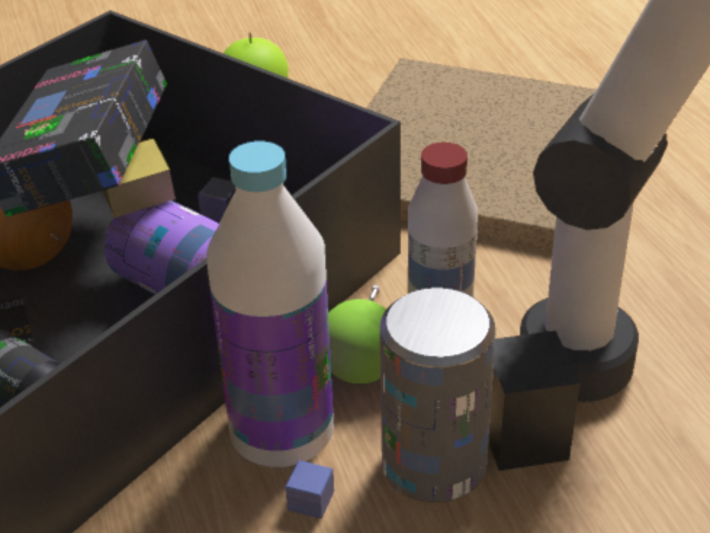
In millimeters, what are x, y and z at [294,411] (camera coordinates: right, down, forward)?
(-37, 88, 716)

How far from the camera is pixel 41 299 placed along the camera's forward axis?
87.3 centimetres

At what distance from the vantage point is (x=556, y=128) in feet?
3.300

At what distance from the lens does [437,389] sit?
0.653 m

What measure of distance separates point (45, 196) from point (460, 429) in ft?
1.076

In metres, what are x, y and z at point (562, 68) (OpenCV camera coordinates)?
(0.201, -0.191, 1.128)

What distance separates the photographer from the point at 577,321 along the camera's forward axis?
0.754m

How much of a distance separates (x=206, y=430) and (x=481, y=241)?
10.92 inches

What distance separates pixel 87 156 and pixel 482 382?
0.306 metres

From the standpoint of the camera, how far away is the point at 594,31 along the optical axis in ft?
3.894

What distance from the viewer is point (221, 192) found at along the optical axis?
932 millimetres

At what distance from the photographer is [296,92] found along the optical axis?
88.2cm

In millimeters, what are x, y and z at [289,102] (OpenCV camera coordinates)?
(-50, -125, 894)

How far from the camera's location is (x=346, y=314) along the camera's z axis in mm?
772

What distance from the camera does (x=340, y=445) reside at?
2.483 ft

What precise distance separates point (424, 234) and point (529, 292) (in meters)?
0.135
